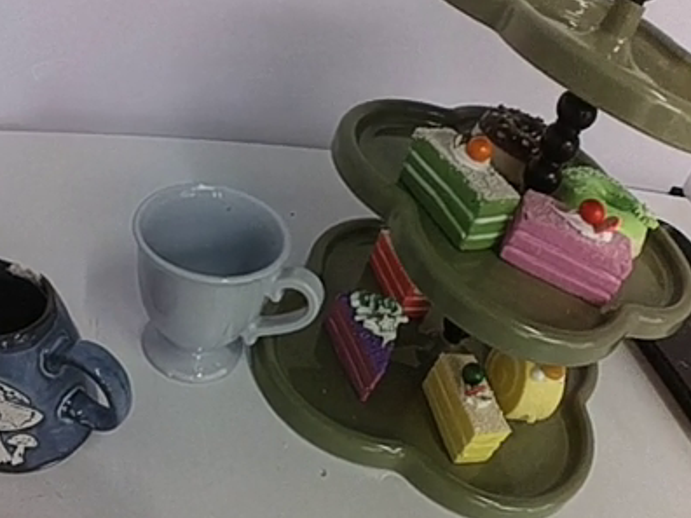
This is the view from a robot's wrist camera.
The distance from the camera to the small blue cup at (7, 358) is 234 mm.
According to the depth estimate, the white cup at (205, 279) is 286 mm from the camera.
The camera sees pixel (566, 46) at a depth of 210 mm.
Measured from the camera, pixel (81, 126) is 541 mm away.
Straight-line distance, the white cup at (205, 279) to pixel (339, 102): 378 mm.
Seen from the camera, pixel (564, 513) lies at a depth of 346 mm.
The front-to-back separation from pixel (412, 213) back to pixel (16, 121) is 221 mm.
